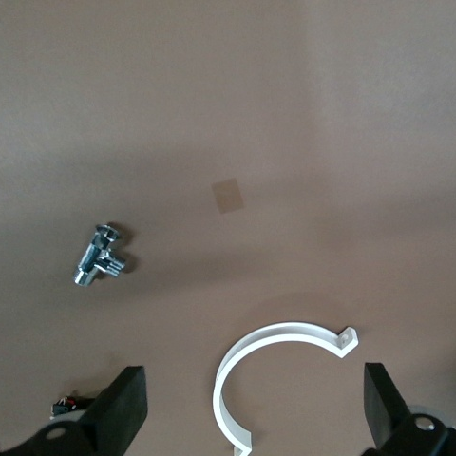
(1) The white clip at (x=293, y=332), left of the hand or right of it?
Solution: Right
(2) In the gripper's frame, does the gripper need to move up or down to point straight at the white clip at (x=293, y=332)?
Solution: Down
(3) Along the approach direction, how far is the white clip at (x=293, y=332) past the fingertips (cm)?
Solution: ~20.8cm
